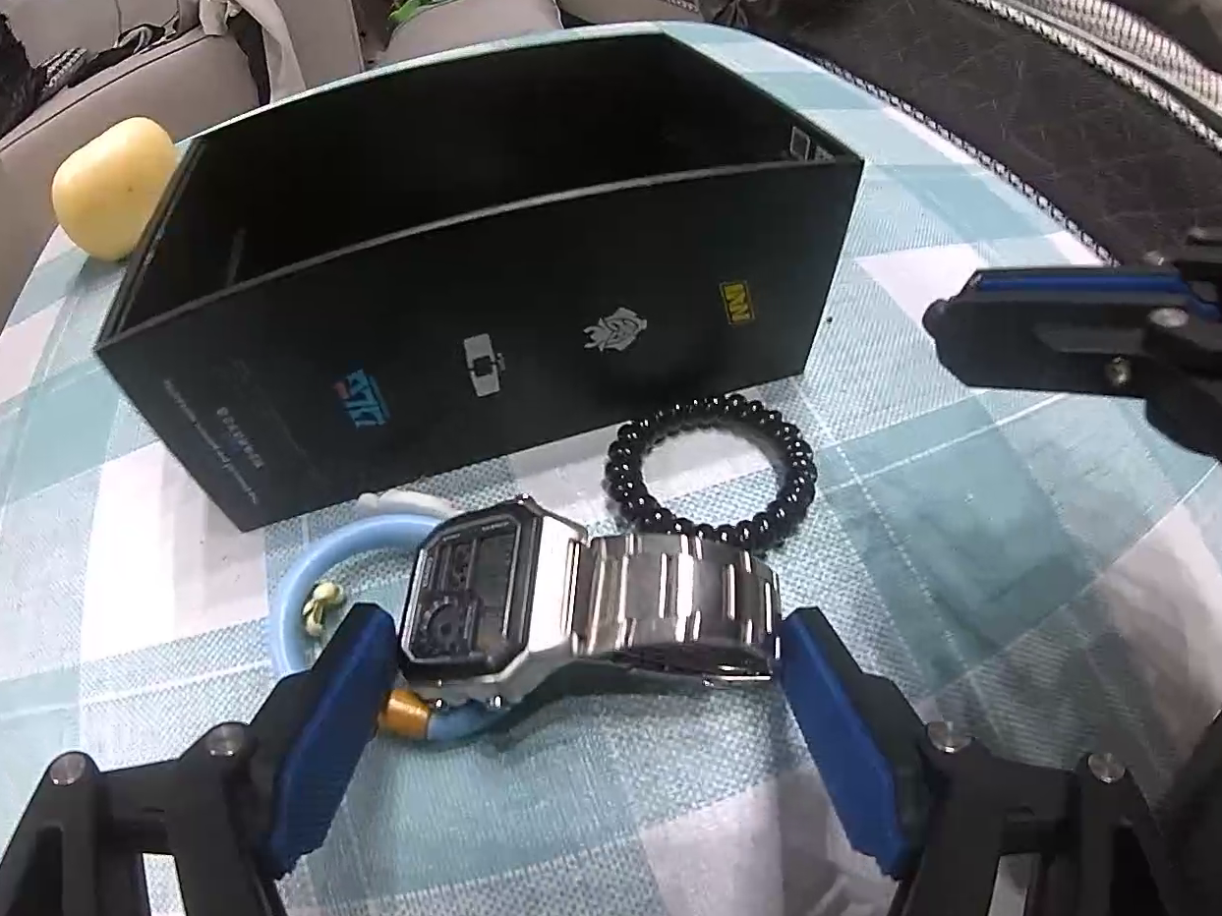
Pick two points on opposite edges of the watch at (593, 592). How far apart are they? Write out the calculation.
True span ~ 7.1 cm
Edge pixels: (404, 613), (772, 573)
Span in pixels = sqrt((772 - 404)**2 + (613 - 573)**2) = 370 px
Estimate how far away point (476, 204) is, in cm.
21.7
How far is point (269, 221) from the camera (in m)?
0.189
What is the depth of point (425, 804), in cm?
11.0
